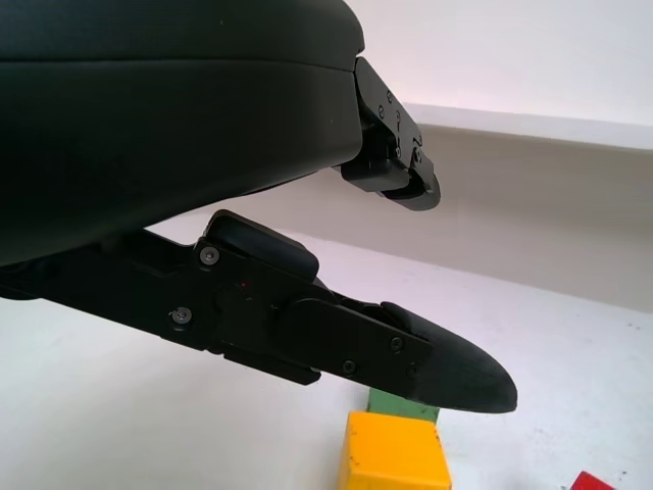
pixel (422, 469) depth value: 17.1 cm
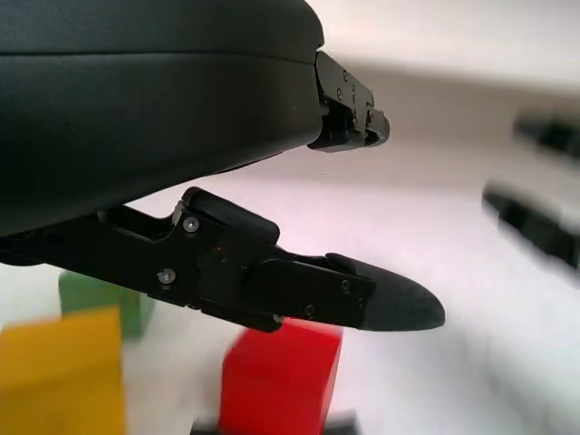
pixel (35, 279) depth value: 27.3 cm
